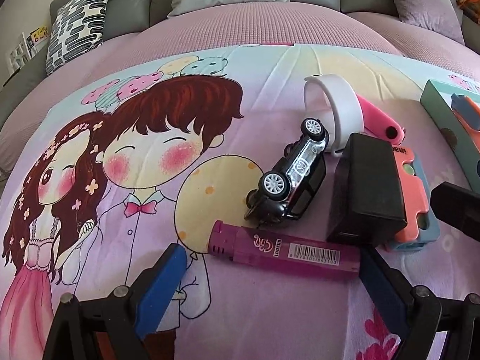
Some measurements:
1. What width must the gripper clear to close on the purple lighter? In cm, please.
To grasp the purple lighter, the gripper must open about 1.9 cm.
2. nearer the camera? the purple lighter or the printed bedspread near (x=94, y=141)
Weighing the purple lighter against the printed bedspread for camera distance, the nearer is the purple lighter.
3. Can you measure the black box-shaped charger near (x=368, y=187) to the black toy car near (x=292, y=176)? In cm, please.
Measured in 3D, the distance from the black box-shaped charger to the black toy car is 3.6 cm.
